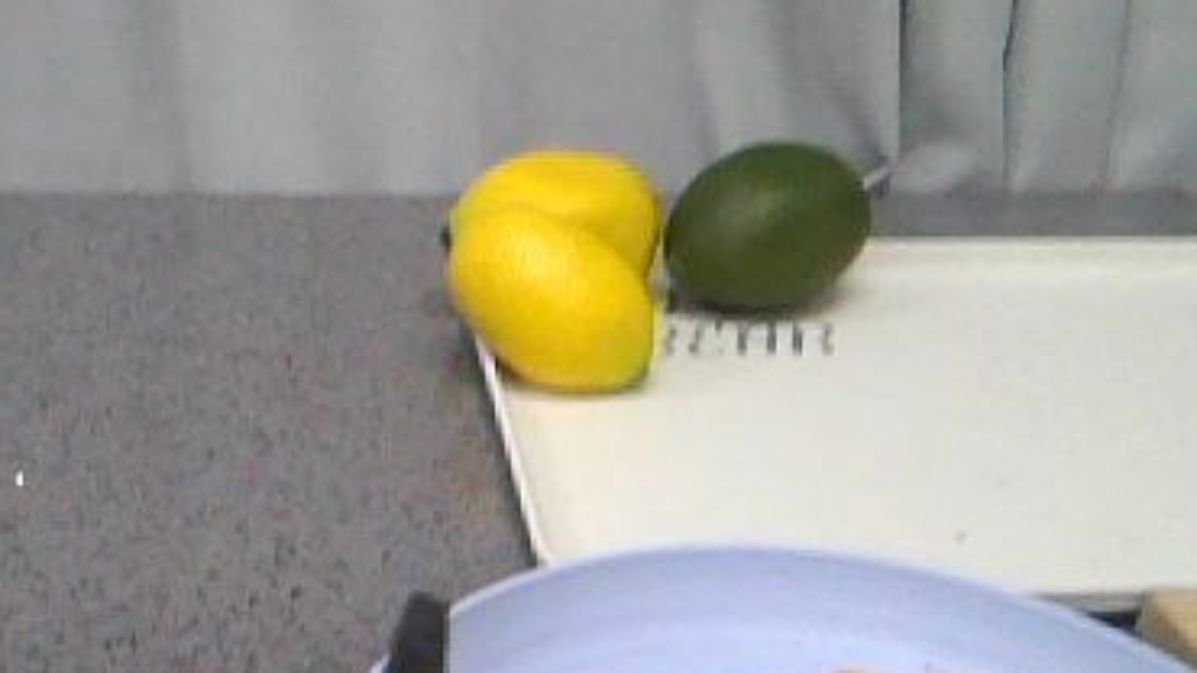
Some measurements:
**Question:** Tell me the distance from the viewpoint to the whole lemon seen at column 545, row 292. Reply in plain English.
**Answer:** The distance from the camera to the whole lemon seen at column 545, row 292 is 544mm.

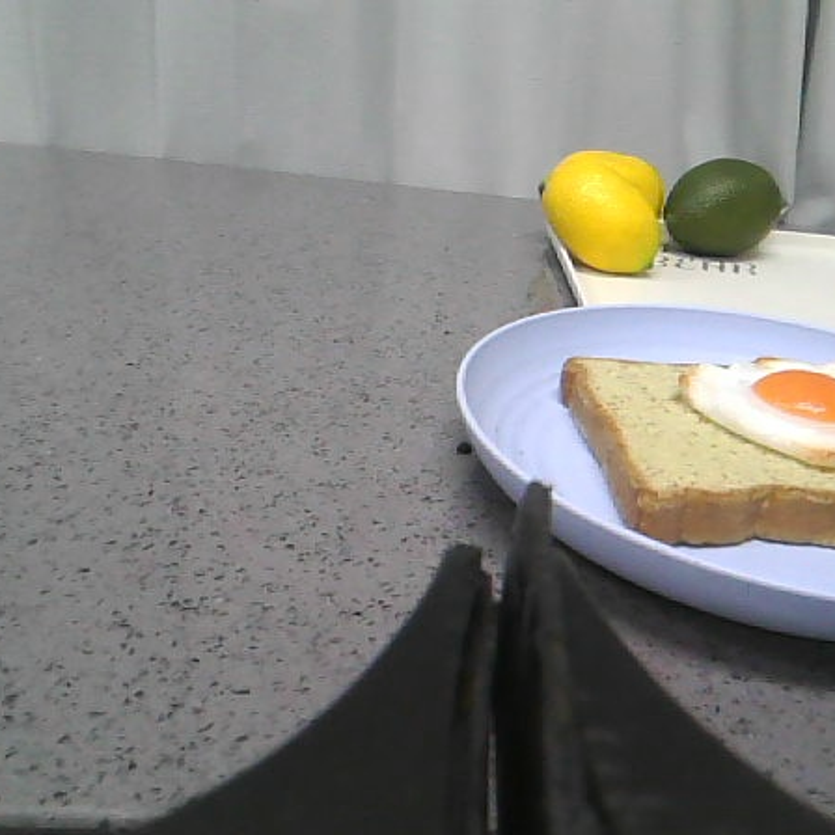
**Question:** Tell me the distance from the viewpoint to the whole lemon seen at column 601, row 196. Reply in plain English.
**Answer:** The distance from the camera to the whole lemon seen at column 601, row 196 is 548mm.

